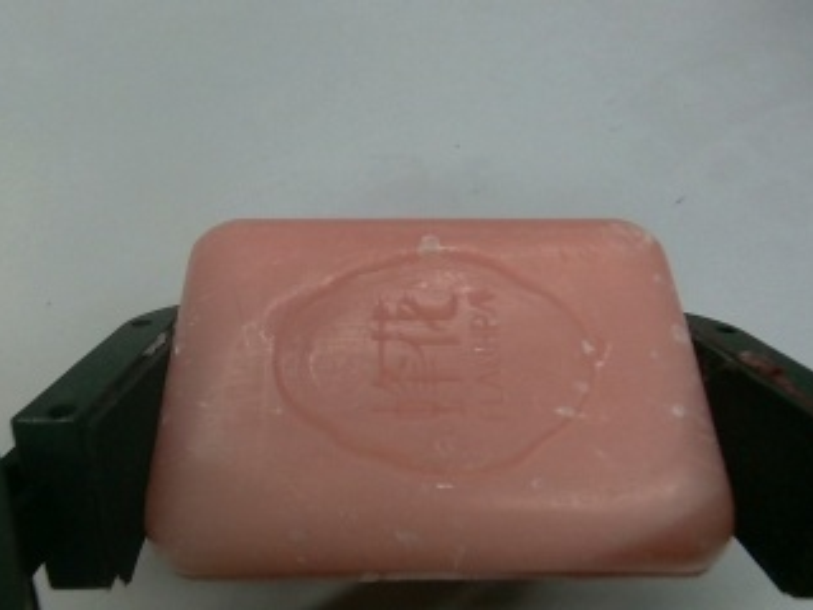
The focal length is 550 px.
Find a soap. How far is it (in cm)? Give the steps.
Position in the image: (435, 405)
Edges: (166, 399), (702, 399)
Apparent span = 702 − 166 = 536 px
Physical span ≈ 6.8 cm
Depth = focal length × physical span ÷ apparent span = 550 × 6.8 ÷ 536 = 7.0 cm
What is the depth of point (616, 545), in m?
0.062
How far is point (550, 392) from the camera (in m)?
0.067
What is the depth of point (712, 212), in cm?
14.0
